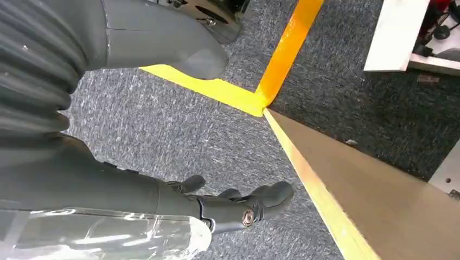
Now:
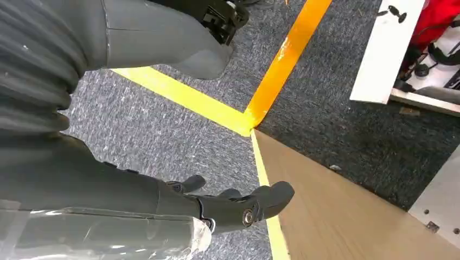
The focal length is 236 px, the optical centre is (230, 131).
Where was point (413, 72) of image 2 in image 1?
[433, 35]
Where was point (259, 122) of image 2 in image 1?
[271, 101]
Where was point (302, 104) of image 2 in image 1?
[314, 79]
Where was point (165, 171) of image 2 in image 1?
[179, 158]
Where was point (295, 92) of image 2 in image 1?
[306, 67]
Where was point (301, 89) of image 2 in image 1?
[312, 64]
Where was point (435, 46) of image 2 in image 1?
[456, 5]
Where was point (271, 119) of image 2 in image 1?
[283, 97]
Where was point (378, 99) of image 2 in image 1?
[396, 67]
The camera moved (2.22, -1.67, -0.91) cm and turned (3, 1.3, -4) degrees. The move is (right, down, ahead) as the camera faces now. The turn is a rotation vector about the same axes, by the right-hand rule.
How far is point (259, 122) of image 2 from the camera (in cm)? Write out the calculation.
In image 1: (271, 101)
Lens distortion: small
Corrected for the turn = (271, 101) rotated by (-3, -1.3, 4) degrees = (267, 116)
Disparity in x = 267 - 259 = 8 px, too small to triangulate
Depth ≈ 69.0 cm
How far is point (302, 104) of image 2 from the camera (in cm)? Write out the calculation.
In image 1: (314, 79)
Lens distortion: small
Corrected for the turn = (314, 79) rotated by (-3, -1.3, 4) degrees = (310, 98)
Disparity in x = 310 - 302 = 8 px, too small to triangulate
Depth ≈ 67.4 cm
